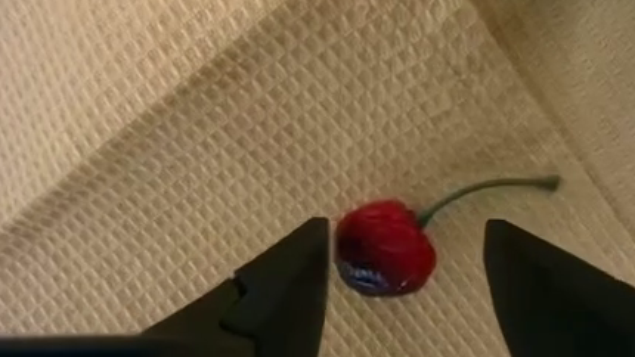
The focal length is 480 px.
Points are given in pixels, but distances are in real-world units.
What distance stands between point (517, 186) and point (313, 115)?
5.6cm

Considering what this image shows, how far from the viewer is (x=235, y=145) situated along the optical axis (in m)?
0.128

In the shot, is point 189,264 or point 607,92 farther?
point 189,264

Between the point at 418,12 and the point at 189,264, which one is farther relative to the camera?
the point at 189,264

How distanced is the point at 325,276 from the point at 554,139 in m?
0.066

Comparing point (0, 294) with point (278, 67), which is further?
point (0, 294)

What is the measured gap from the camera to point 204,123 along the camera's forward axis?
125mm

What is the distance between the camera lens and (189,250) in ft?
0.472

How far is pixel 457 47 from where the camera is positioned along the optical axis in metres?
0.105

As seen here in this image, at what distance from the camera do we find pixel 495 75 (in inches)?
4.32

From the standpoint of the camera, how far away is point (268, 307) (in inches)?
2.66

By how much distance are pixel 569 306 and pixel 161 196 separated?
10.7 cm

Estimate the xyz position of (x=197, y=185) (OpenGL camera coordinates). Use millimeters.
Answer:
(-33, -2, -135)

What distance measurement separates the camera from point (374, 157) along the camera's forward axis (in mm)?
123

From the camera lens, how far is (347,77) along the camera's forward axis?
114mm

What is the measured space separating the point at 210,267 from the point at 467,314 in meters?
0.075

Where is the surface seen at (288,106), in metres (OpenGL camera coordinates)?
(-0.007, 0.018, -0.121)

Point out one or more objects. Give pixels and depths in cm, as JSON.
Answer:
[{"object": "cherry", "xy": [386, 248], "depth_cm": 11.6}]
